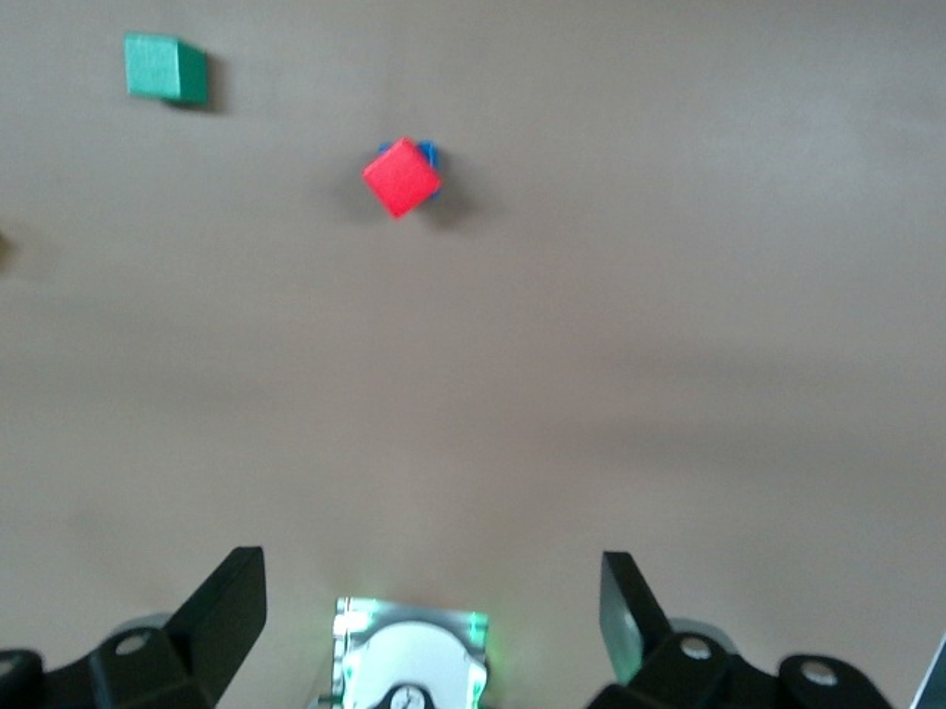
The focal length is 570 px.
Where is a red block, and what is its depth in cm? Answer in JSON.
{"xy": [402, 177], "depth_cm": 48.2}
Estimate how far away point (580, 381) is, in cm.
63.2
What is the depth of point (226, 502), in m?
0.688
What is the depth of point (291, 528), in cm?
69.6
